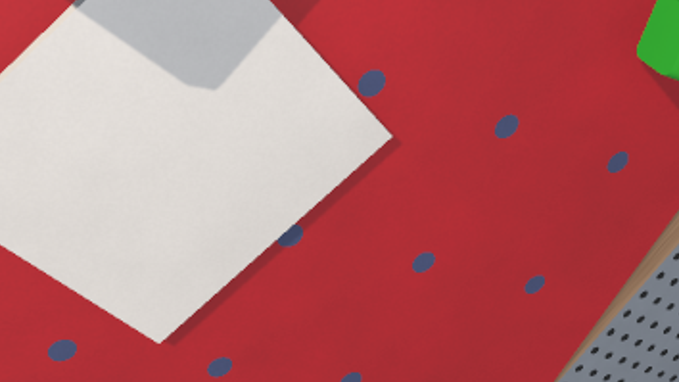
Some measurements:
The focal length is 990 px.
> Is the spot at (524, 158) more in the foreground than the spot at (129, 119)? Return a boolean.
false
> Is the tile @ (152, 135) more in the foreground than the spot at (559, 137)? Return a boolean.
true
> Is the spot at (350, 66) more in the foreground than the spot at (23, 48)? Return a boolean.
false
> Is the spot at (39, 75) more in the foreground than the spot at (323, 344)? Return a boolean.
true
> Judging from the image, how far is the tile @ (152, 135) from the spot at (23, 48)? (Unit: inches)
~1.1 inches
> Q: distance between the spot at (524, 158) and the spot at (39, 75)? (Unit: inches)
~4.5 inches
